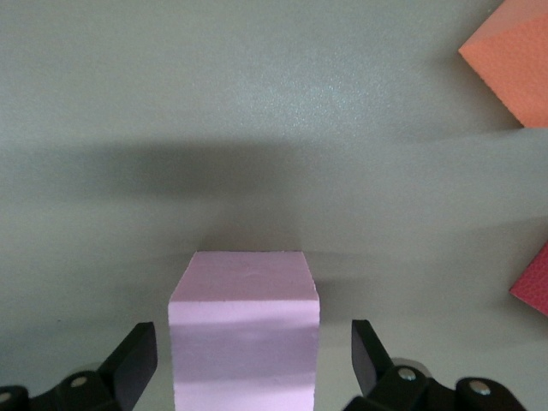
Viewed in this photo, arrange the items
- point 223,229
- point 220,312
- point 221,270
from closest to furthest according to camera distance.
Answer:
point 220,312 < point 221,270 < point 223,229

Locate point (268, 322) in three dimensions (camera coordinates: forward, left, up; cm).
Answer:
(12.7, 0.3, -4.4)

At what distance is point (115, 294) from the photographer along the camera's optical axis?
0.598ft

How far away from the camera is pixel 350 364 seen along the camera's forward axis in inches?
7.88

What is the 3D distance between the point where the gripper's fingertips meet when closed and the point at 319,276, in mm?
47

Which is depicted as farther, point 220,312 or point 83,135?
point 83,135

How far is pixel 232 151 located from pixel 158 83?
0.048 meters

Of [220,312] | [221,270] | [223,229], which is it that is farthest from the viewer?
[223,229]

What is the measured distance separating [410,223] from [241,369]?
116 millimetres

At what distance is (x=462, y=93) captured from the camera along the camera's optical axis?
169mm

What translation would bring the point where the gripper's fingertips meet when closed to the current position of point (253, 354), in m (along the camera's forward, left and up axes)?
(-0.035, -0.002, 0.002)

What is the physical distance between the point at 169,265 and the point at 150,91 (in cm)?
9.0

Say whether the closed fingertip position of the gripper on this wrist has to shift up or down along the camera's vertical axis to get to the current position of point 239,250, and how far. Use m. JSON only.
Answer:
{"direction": "up", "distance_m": 0.036}

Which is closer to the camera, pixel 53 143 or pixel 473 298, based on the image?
pixel 53 143

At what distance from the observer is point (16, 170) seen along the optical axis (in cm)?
16.5

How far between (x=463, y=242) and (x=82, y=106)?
0.704 ft

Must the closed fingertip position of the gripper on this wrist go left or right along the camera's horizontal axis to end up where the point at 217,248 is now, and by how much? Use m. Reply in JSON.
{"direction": "left", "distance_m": 0.021}

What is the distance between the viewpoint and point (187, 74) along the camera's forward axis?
160mm

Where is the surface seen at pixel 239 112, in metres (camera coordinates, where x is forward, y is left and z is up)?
(0.165, 0.018, 0.047)

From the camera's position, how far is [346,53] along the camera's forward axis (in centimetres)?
16.2

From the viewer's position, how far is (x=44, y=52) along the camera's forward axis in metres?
0.155

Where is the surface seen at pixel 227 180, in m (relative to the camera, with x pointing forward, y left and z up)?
(0.172, 0.025, 0.014)

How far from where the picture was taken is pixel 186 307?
0.124 m

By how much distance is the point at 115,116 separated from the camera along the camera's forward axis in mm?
162

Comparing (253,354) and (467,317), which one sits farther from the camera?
(467,317)

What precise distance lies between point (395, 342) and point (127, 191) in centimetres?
17.6

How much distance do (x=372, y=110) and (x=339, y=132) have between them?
20 mm
